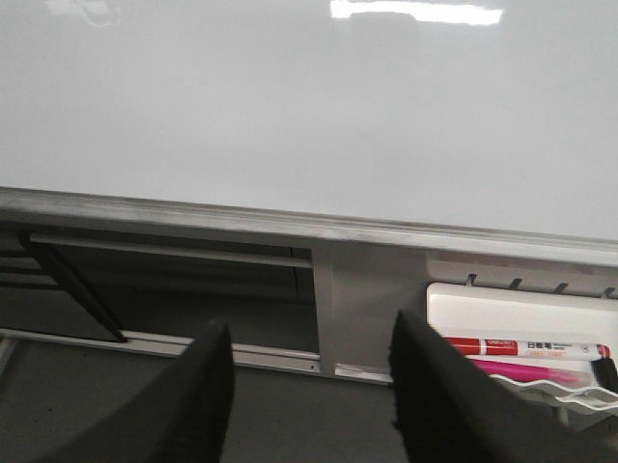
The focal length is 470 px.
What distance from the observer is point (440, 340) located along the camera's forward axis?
0.320 feet

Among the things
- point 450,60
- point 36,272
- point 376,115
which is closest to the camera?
point 450,60

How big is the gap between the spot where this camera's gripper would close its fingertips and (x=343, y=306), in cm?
39.9

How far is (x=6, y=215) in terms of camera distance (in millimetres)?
384

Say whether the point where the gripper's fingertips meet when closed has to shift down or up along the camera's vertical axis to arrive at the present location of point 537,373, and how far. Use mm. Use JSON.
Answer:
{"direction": "down", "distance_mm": 103}

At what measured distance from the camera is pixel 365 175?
12.64 inches

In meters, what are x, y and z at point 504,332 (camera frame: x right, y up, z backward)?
(0.178, -0.103, -0.443)

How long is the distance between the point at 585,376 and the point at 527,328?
0.060 meters

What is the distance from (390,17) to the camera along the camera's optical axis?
270mm

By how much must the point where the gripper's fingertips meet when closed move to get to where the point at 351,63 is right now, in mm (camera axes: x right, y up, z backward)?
(23, 128, -170)

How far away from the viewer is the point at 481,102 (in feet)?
0.932

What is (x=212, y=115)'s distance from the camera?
0.319 meters

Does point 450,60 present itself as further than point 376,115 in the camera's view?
No

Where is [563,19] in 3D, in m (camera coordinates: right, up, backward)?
(0.133, 0.107, -0.252)

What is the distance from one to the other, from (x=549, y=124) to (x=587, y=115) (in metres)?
0.020

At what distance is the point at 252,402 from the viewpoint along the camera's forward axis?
107.5 cm

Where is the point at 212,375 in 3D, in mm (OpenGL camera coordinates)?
(-20, -31, -95)

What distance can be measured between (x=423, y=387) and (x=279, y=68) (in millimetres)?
246

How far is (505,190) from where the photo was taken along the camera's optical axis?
1.018 feet

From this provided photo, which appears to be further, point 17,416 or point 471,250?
point 17,416

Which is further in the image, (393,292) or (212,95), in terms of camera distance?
(393,292)

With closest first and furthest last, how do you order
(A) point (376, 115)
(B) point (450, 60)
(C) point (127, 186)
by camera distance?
(B) point (450, 60) < (A) point (376, 115) < (C) point (127, 186)

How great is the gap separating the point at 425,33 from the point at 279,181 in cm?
13.4

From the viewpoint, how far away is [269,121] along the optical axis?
0.314m

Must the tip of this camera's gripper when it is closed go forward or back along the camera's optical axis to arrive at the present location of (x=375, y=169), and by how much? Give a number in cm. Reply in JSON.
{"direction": "forward", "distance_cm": 20.1}

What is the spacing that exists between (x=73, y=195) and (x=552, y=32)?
0.338 metres

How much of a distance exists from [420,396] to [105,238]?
44.5 cm
